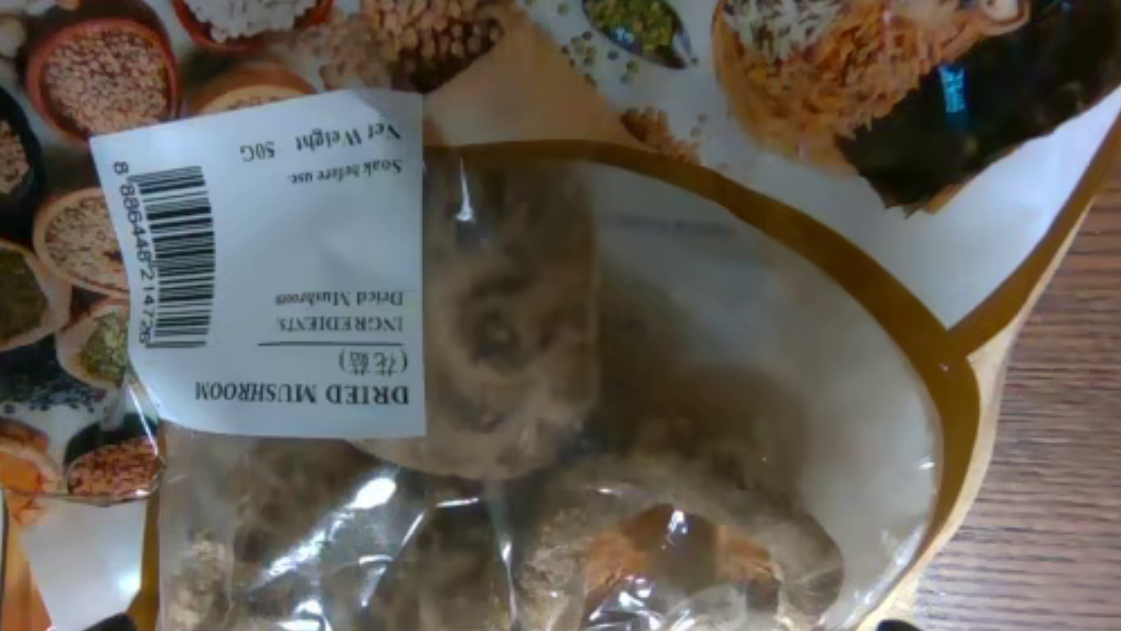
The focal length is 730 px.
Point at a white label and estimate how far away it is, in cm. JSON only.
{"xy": [261, 196], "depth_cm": 9.0}
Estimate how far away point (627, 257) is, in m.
0.091
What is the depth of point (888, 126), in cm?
8.5
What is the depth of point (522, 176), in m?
0.087
